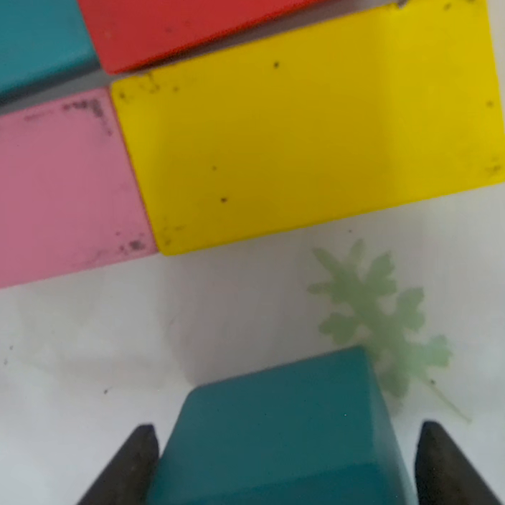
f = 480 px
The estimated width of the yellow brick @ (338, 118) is 2.9 centimeters.
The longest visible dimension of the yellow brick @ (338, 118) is 6.0 centimeters.
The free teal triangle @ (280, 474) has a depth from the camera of 7.5 centimeters.
